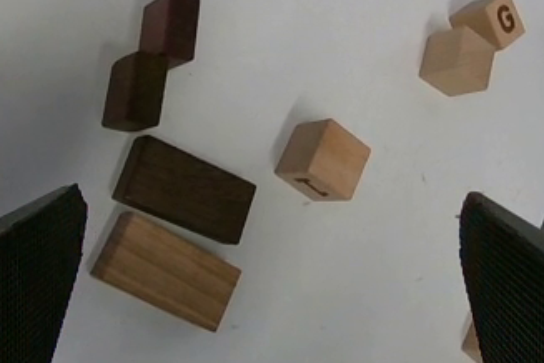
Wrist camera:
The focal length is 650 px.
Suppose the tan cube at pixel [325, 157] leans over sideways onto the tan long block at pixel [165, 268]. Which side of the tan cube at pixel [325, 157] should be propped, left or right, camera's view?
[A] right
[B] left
B
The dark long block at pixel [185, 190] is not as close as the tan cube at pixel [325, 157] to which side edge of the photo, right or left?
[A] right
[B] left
A
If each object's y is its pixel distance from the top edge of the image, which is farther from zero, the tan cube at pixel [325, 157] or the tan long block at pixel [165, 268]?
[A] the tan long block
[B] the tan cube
A
